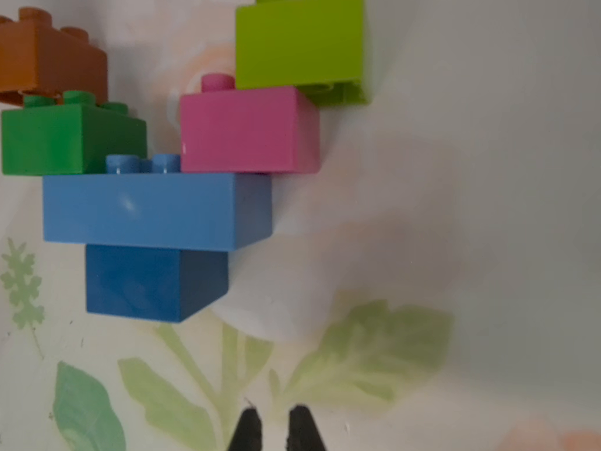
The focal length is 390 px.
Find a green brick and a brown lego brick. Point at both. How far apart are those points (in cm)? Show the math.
Green brick: at (56, 139), depth ≈ 12.2 cm
Brown lego brick: at (25, 56), depth ≈ 12.4 cm
Gap across the image ≈ 2.7 cm
Depth gap = 12.4 − 12.2 = 0.2 cm
Distance = √(gap across the image² + depth gap²) = √(2.7² + 0.2²) = 2.7 cm
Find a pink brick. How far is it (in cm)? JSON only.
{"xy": [246, 129], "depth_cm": 10.5}
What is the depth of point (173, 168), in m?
0.114
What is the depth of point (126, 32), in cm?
15.1
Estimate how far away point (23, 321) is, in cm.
17.3
